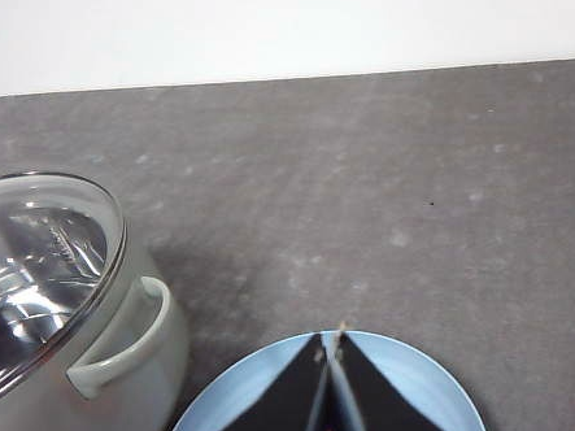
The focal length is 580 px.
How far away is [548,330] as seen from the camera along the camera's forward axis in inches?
15.67

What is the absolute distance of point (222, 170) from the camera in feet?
2.206

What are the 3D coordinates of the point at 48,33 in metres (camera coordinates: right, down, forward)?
(-0.355, -0.272, 0.918)

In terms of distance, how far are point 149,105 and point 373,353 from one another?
1.914 feet

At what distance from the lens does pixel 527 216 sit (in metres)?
0.494

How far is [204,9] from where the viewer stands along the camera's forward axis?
2.682ft

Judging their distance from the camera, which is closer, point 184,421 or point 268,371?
point 184,421

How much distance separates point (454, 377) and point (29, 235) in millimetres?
326

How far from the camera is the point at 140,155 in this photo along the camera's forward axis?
74.6cm

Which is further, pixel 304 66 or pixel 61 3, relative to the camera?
pixel 61 3

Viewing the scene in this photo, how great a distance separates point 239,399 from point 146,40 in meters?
0.629

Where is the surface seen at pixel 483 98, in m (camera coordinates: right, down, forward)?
(0.226, -0.136, 0.667)

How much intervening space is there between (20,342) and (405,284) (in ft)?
0.989

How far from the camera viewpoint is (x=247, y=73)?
85.7 centimetres

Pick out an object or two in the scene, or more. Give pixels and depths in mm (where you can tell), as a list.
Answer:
- blue plate [443, 400]: 363 mm
- steamer [149, 368]

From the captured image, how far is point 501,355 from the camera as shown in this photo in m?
0.392

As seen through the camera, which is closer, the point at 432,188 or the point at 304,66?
the point at 432,188

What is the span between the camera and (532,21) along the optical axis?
0.690 m
